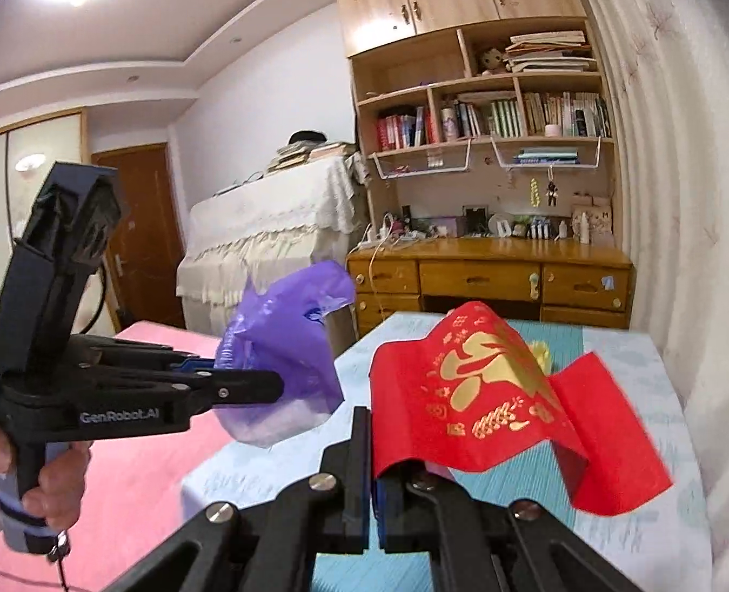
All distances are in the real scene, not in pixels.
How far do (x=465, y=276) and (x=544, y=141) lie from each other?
66.3 cm

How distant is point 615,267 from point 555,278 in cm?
23.2

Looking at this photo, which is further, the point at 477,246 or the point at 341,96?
the point at 341,96

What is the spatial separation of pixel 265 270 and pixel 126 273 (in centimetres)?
206.2

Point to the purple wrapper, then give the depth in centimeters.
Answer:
[282,366], 17.5 centimeters

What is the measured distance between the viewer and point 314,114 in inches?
73.27

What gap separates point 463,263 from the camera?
3.942 ft

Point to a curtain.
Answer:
(719, 280)

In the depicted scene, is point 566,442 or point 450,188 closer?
point 566,442

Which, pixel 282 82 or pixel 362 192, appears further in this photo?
pixel 282 82

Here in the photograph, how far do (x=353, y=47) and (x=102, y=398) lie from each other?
71.76 inches

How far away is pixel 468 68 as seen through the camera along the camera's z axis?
113.0 centimetres

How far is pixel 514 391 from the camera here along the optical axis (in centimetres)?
8.5

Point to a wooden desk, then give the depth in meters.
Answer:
[487,275], 1.159 meters

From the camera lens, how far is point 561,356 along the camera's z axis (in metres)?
0.526

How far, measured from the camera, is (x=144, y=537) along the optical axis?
0.364 m

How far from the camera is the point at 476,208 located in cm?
151.7

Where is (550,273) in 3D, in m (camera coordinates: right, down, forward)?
(0.645, -0.091, 1.019)

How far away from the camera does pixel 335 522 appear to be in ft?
0.216

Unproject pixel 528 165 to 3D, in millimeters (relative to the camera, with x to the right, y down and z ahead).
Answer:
(647, -539, 1133)
